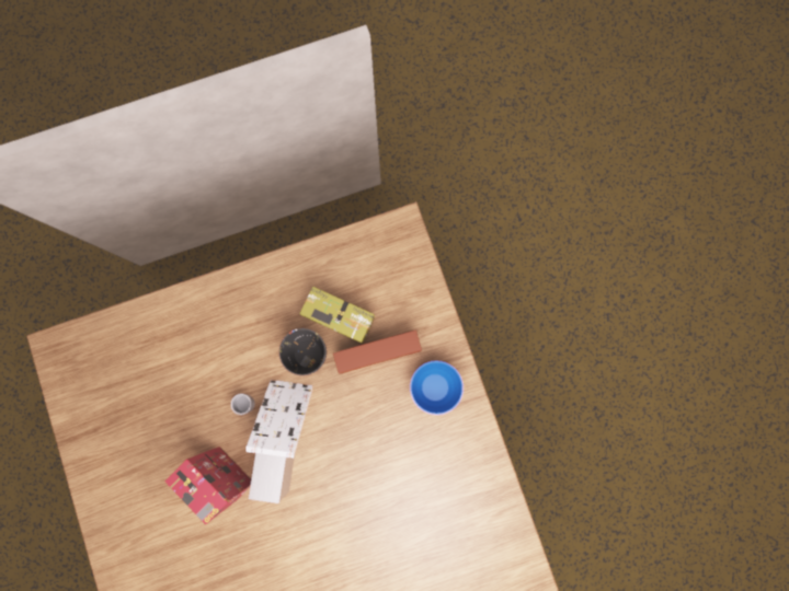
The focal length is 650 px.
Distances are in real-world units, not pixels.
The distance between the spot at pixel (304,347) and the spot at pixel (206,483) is 11.6 inches.
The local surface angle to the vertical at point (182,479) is 90°.
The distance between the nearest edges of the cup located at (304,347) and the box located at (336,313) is 0.7 inches.
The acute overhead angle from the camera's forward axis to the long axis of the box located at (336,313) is 65°.
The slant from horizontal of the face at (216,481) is 90°.
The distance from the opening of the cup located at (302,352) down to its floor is 2.8 inches.
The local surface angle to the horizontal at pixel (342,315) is 0°.
